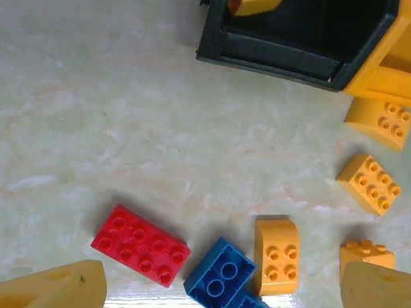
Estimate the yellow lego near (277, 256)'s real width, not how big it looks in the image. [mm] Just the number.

35

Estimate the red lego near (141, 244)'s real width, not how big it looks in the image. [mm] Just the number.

34

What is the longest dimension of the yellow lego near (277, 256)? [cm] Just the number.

6.3

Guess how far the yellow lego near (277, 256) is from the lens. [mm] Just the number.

245

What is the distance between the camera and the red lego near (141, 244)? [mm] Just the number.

221

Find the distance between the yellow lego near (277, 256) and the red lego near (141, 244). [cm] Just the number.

10.5

